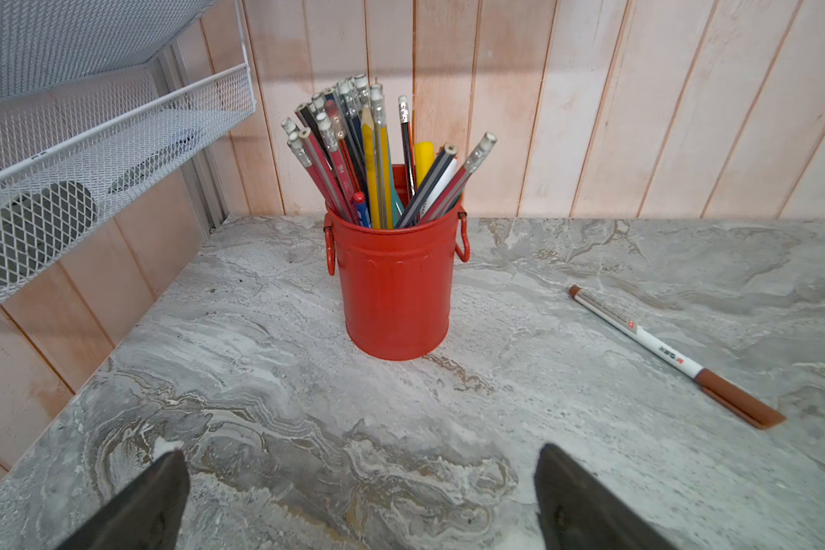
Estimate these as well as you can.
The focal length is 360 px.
the brown-capped white pen @ (675,358) left/right of gripper = right
forward fingertip travel left to the brown-capped white pen @ (675,358) (centimeters) = 13
